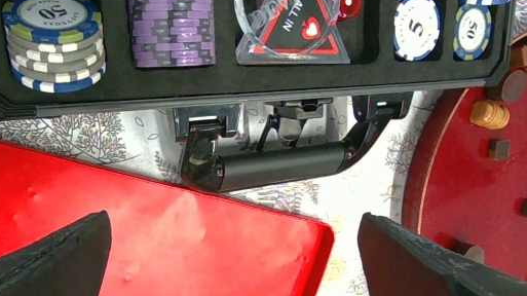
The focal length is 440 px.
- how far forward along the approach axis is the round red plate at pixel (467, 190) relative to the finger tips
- Approx. 157 mm.
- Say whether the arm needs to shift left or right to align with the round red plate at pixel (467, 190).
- Right.
